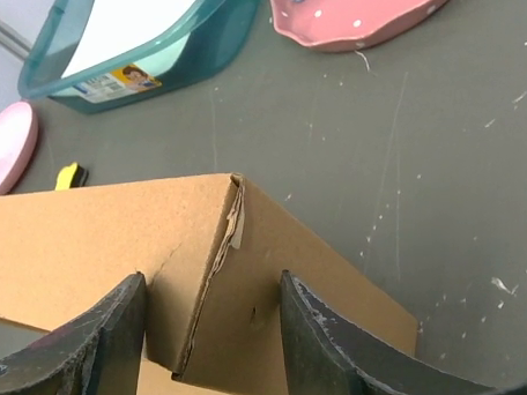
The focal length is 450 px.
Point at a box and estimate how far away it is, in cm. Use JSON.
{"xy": [21, 259], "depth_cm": 19.8}
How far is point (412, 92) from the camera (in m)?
0.327
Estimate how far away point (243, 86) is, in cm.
44.8
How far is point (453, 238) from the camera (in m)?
0.267
